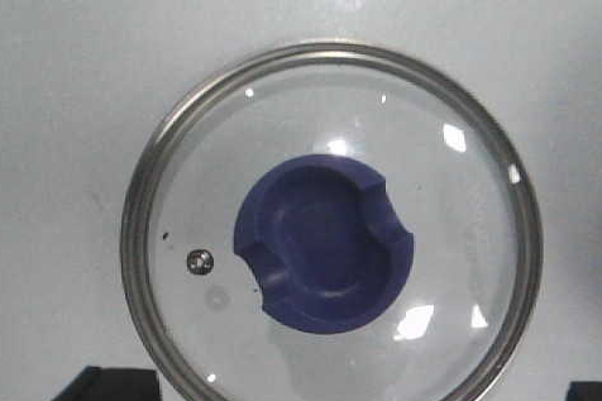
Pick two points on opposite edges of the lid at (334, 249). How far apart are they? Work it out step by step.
Real span ≈ 17.4 cm
Edges: (122, 249), (539, 249)
Span in pixels = 539 − 122 = 417 px
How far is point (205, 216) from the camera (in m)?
0.263
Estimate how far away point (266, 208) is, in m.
0.206
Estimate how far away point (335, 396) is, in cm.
26.4
